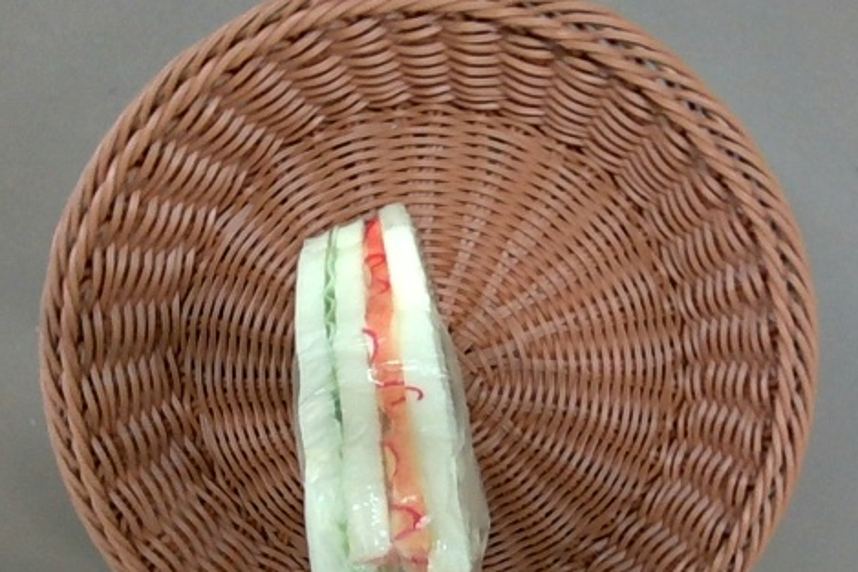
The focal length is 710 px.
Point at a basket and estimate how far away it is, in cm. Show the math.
Pixel: (610, 238)
Endpoints: (107, 558), (749, 140)
Span in the image = sqrt((749 - 107)**2 + (558 - 140)**2) = 766 px
Real span ~ 29.0 cm
Distance = focal length * real span / span in the image = 710 * 29.0 / 766 = 26.9 cm
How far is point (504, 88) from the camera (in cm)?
27.4
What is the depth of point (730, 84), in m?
0.299
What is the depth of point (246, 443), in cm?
31.3
